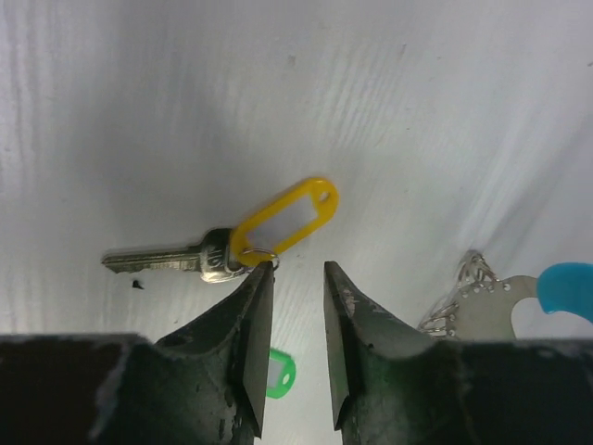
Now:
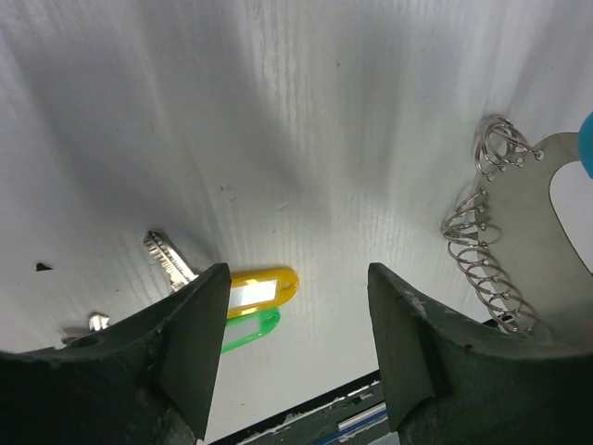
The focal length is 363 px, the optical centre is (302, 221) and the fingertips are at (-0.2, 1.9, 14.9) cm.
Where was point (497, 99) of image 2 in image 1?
[479, 241]
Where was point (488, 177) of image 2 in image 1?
[463, 294]
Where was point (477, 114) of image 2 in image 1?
[466, 247]
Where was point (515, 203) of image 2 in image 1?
[482, 319]
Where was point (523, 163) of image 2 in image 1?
[493, 290]
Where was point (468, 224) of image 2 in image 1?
[439, 329]
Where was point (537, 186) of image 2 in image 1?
[502, 310]
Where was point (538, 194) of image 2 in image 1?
[502, 315]
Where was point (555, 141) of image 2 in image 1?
[520, 280]
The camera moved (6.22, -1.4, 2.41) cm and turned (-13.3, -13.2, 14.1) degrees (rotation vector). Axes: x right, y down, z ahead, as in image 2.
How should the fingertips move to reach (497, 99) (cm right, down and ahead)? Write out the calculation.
Match in image 1: (479, 241)
Lens distortion: small
Corrected for the turn = (479, 241) rotated by (13.3, 13.2, -14.1) degrees = (594, 88)
Shift in x = 594 - 497 = 97 px
Pixels from centre = 594 - 302 = 292 px
Depth = (focal length * move right - pixels from centre * move ahead) / shift = (363 * 6.22 - 292 * 2.41) / 97 = (2257.86 - 703.72) / 97 = 1554.14 / 97 = 16.0 cm
Right of the camera ≈ 8.7 cm
Down from the camera ≈ -5.5 cm
Offset = (right, down, depth) - fingertips = (8.7, -5.5, 16.0) - (-0.2, 1.9, 14.9) = (8.9, -7.4, 1.1) cm
Would closing now pinch that exact spot? no
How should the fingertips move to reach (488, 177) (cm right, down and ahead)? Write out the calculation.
Match in image 1: (463, 294)
Lens distortion: small
Corrected for the turn = (463, 294) rotated by (13.3, 13.2, -14.1) degrees = (579, 155)
Shift in x = 579 - 488 = 91 px
Pixels from centre = 579 - 302 = 277 px
Depth = (focal length * move right - pixels from centre * move ahead) / shift = (363 * 6.22 - 277 * 2.41) / 91 = (2257.86 - 667.57) / 91 = 1590.29 / 91 = 17.5 cm
Right of the camera ≈ 9.1 cm
Down from the camera ≈ -2.2 cm
Offset = (right, down, depth) - fingertips = (9.1, -2.2, 17.5) - (-0.2, 1.9, 14.9) = (9.3, -4.1, 2.6) cm
Would closing now pinch that exact spot? no
